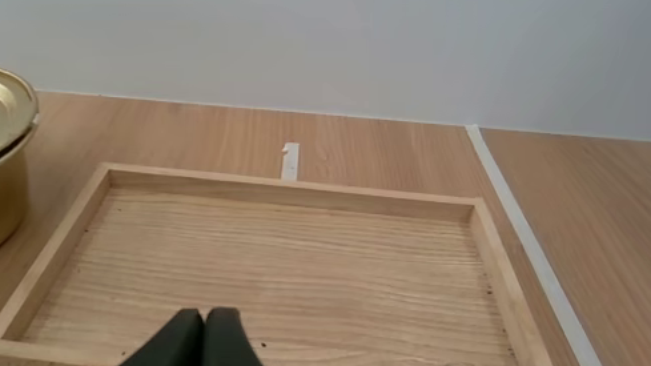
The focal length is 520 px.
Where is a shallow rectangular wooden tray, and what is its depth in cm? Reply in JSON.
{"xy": [276, 268], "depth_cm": 30.1}
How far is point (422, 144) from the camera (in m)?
0.444
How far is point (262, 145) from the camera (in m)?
0.430
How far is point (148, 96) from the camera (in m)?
0.487
